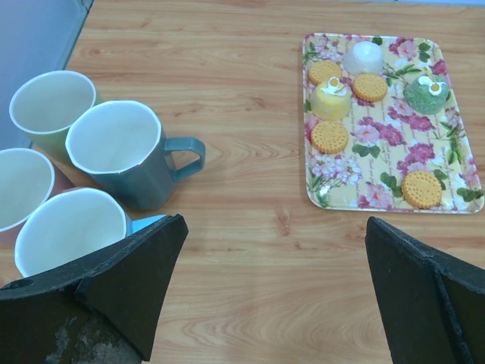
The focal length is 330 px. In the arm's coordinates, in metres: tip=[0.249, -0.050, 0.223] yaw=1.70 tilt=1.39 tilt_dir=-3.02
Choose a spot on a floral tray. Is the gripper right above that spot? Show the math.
Floral tray: at (403, 142)
Spot straight below the gripper: (268, 303)
Gap right in the picture ≈ 0.175 m
Gap up in the picture ≈ 0.202 m
Picture right, in the arm's axes = (cos(yaw), sin(yaw)) = (cos(1.70), sin(1.70)) = (-0.129, 0.992)
Picture up, in the arm's axes = (-sin(yaw), cos(yaw)) = (-0.992, -0.129)
Move = gap right · picture right + gap up · picture up = 0.175 · (-0.129, 0.992) + 0.202 · (-0.992, -0.129) = (-0.223, 0.148) m
New position = tip + move = (0.249, -0.050) + (-0.223, 0.148) = (0.026, 0.098) m
Length of the move = √((-0.223)² + 0.148²) = 0.268 m
Lined up (within 0.02 m)? 0.268 ≥ 0.02, so no
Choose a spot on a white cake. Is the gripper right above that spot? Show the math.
White cake: at (363, 61)
Spot straight below the gripper: (268, 303)
Gap right in the picture ≈ 0.131 m
Gap up in the picture ≈ 0.324 m
Picture right, in the arm's axes = (cos(yaw), sin(yaw)) = (cos(1.70), sin(1.70)) = (-0.129, 0.992)
Picture up, in the arm's axes = (-sin(yaw), cos(yaw)) = (-0.992, -0.129)
Move = gap right · picture right + gap up · picture up = 0.131 · (-0.129, 0.992) + 0.324 · (-0.992, -0.129) = (-0.338, 0.088) m
New position = tip + move = (0.249, -0.050) + (-0.338, 0.088) = (-0.089, 0.038) m
Length of the move = √((-0.338)² + 0.088²) = 0.349 m
Lined up (within 0.02 m)? 0.349 ≥ 0.02, so no
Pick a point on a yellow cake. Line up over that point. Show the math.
Yellow cake: at (331, 101)
Spot straight below the gripper: (268, 303)
Gap right in the picture ≈ 0.078 m
Gap up in the picture ≈ 0.243 m
Picture right, in the arm's axes = (cos(yaw), sin(yaw)) = (cos(1.70), sin(1.70)) = (-0.129, 0.992)
Picture up, in the arm's axes = (-sin(yaw), cos(yaw)) = (-0.992, -0.129)
Move = gap right · picture right + gap up · picture up = 0.078 · (-0.129, 0.992) + 0.243 · (-0.992, -0.129) = (-0.251, 0.046) m
New position = tip + move = (0.249, -0.050) + (-0.251, 0.046) = (-0.002, -0.004) m
Length of the move = √((-0.251)² + 0.046²) = 0.255 m
Lined up before the move (within 0.02 m)? 0.255 ≥ 0.02, so no
